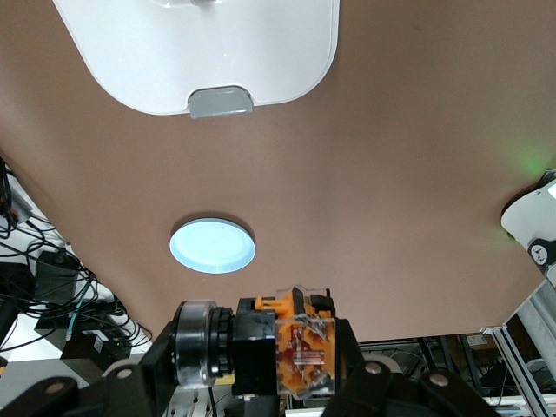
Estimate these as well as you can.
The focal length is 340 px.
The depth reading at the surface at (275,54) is 31 centimeters.
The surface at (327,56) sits 32 centimeters from the camera.
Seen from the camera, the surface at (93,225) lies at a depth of 70 centimeters.
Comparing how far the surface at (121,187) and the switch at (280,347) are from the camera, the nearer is the switch at (280,347).
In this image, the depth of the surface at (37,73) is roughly 46 centimeters.
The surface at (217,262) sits 80 centimeters from the camera.
